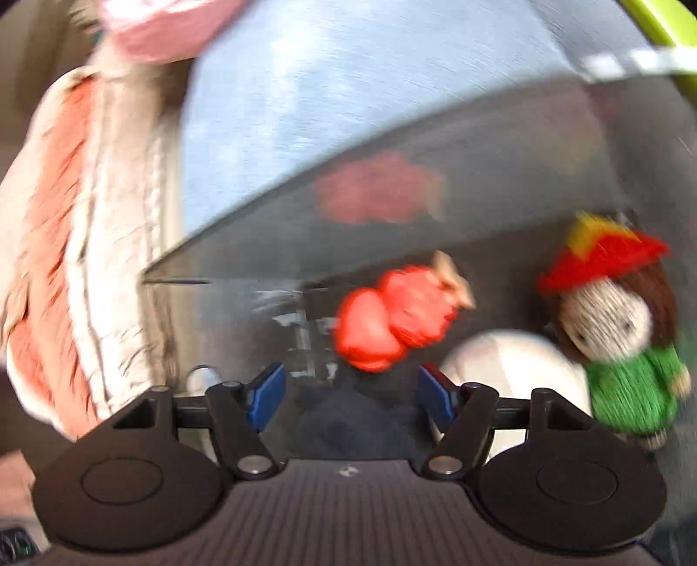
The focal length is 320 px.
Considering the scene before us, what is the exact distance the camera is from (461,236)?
19.3 centimetres

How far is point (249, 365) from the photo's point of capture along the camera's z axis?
32.2 centimetres

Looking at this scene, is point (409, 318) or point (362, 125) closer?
point (409, 318)

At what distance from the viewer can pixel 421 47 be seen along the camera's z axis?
0.676 ft

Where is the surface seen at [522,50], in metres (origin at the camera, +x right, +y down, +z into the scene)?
(0.123, -0.182, 0.162)

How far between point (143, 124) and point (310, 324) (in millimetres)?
731

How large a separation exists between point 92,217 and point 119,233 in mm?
73

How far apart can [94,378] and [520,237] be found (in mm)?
688

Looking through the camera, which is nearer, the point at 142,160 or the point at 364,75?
the point at 364,75

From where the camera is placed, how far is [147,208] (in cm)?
61.6

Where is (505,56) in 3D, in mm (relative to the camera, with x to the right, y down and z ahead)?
(110, -178, 171)

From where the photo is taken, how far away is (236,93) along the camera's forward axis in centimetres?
32.7

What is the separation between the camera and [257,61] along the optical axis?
31.1cm

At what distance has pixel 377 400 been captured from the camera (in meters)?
0.243

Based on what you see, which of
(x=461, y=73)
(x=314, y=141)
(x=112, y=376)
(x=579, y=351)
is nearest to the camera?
(x=579, y=351)

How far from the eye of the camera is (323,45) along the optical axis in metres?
0.258

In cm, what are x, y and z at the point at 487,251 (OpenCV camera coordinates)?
(8.3, -3.0, 19.2)

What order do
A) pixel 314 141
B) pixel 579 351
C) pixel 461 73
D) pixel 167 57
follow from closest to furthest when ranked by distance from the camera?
pixel 579 351 < pixel 461 73 < pixel 314 141 < pixel 167 57

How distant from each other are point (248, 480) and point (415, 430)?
7.55 inches

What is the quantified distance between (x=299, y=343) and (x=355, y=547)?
0.248 m

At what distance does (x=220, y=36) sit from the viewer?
14.26 inches

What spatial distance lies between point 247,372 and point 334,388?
112 mm

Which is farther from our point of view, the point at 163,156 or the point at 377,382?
the point at 163,156
